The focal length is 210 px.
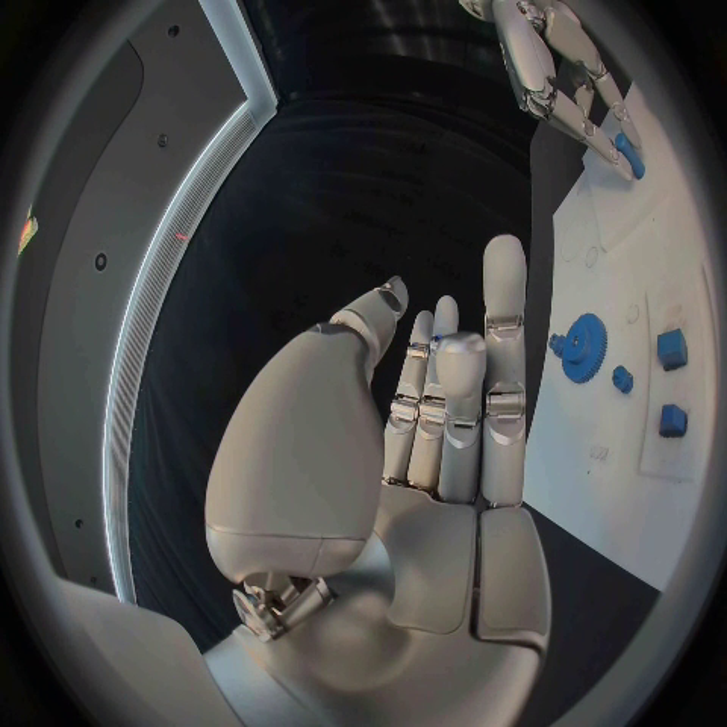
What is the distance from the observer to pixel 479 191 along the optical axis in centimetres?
59.4

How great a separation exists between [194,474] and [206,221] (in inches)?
46.91

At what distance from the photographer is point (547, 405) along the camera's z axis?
0.20 m

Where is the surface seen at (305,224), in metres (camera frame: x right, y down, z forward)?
(-0.249, -0.455, 0.745)

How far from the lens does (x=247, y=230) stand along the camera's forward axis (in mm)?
827

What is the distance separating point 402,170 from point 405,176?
0.03 m

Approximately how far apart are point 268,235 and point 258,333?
37.0 cm

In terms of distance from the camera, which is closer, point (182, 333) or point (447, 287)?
point (447, 287)

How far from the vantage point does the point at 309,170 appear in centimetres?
79.7

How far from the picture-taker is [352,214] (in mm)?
702

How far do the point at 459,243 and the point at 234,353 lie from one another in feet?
2.99

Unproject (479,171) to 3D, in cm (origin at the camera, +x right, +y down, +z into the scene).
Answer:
(44.6, -60.5, 60.0)

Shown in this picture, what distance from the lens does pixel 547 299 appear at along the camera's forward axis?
24.2cm

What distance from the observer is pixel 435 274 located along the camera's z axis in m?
0.60

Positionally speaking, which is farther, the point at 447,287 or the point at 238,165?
the point at 238,165

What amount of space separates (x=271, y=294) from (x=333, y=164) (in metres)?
0.56

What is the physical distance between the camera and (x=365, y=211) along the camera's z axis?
69.1 cm

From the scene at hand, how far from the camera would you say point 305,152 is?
0.83 metres

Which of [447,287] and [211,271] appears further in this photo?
[211,271]

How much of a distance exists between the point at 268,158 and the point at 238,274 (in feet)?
2.19

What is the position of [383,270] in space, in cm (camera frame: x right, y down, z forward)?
(5.8, -24.5, 64.5)
